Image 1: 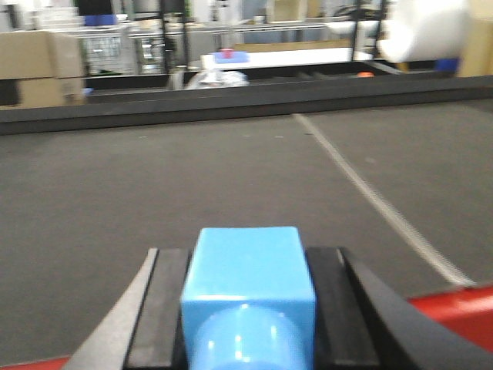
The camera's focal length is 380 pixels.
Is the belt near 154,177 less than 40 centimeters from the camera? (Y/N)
N
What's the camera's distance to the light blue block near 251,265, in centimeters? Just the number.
9.3
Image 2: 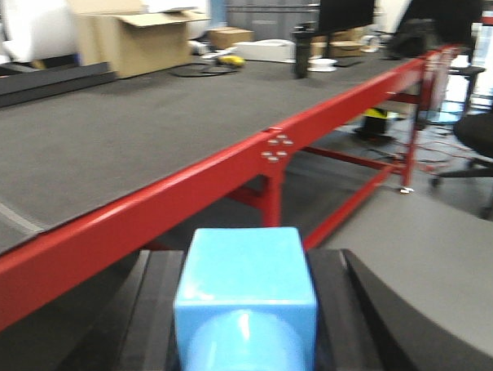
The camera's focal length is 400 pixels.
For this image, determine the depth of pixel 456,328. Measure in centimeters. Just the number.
179.2
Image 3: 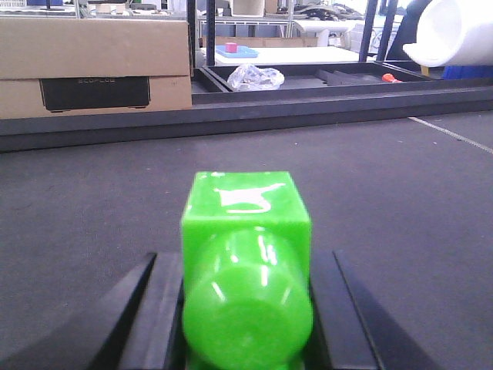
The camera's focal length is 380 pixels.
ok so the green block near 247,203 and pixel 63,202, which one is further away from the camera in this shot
pixel 63,202
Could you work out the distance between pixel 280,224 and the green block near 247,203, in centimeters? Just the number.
1.2
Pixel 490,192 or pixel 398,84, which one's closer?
pixel 490,192
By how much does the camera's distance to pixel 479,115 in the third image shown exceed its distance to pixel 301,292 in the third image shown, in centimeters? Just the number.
118.5
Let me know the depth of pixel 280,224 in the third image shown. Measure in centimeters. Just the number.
9.6
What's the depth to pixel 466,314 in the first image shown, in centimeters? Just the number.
45.9
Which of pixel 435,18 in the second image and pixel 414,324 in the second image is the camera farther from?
pixel 435,18 in the second image
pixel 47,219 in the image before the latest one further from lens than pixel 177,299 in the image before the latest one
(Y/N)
Y
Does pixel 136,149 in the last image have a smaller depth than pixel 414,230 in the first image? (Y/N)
N
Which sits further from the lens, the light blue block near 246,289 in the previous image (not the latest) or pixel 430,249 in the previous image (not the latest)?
pixel 430,249 in the previous image (not the latest)
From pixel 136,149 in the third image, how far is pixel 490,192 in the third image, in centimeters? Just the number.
78.5
